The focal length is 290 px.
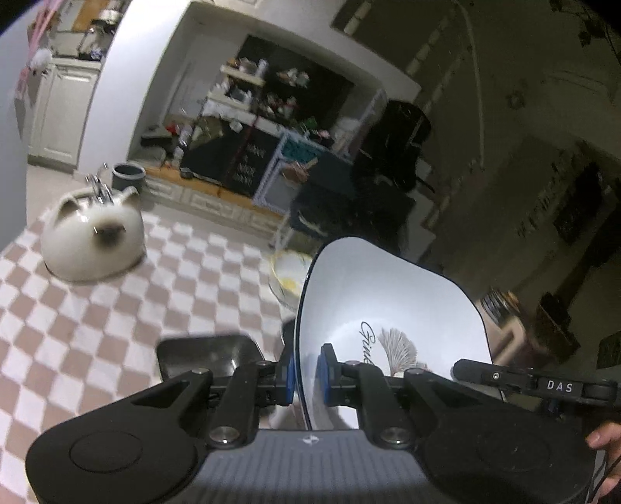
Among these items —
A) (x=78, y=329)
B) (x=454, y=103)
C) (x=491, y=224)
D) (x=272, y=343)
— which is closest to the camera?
(x=78, y=329)

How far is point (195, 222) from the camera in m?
1.904

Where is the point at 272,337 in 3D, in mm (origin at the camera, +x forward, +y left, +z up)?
(453, 58, -87)

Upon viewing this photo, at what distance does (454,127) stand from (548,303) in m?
1.462

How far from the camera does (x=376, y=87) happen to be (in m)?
1.636

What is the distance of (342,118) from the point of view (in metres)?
1.961

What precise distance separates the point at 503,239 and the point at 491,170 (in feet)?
2.147

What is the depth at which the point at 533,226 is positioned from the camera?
1673 millimetres

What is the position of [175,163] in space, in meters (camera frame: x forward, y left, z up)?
(1.826, 0.974, 0.868)

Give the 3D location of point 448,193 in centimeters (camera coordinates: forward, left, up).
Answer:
(215.9, -116.5, 74.7)

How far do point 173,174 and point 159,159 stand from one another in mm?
191

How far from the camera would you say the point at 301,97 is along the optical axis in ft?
6.020

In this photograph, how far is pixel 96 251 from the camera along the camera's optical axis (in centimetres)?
31.7

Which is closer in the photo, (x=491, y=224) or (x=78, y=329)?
(x=78, y=329)

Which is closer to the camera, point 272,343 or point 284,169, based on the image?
point 272,343

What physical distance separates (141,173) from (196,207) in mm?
491

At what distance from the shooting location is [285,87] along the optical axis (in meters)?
1.668

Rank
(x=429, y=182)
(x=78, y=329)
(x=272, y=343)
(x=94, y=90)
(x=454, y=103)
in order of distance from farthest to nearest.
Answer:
(x=429, y=182) → (x=454, y=103) → (x=94, y=90) → (x=272, y=343) → (x=78, y=329)

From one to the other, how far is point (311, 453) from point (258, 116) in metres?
2.013

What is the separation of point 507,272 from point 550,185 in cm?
97.7

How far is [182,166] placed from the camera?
1.805 metres

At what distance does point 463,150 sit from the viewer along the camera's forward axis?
6.334 ft

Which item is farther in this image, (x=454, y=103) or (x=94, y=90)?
(x=454, y=103)
